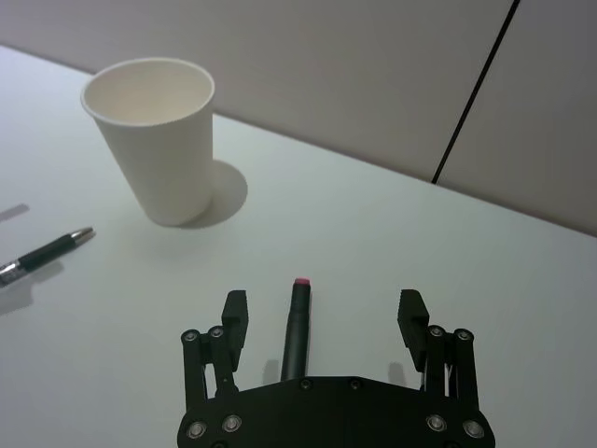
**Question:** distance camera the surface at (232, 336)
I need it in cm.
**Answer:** 14.9

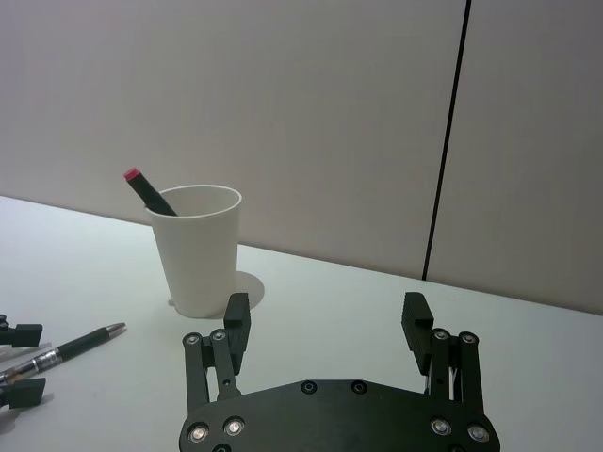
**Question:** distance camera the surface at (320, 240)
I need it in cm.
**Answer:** 47.3

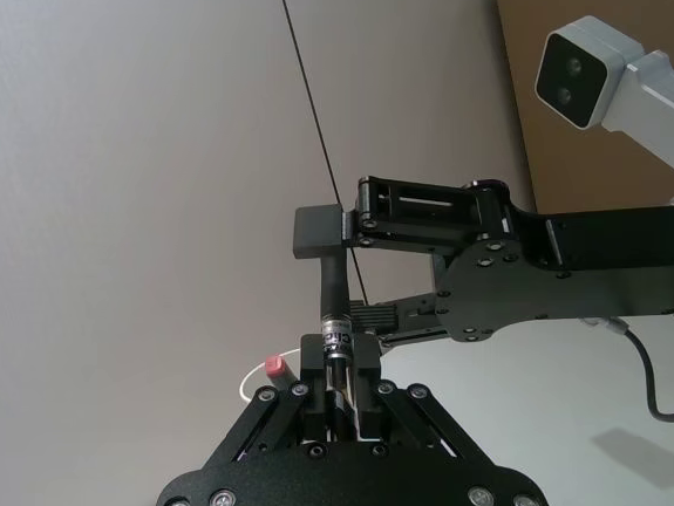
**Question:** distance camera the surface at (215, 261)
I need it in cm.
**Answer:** 46.3

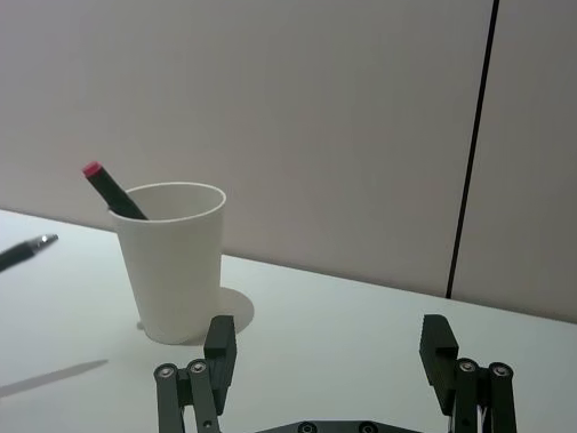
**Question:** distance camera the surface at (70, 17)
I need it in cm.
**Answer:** 48.5

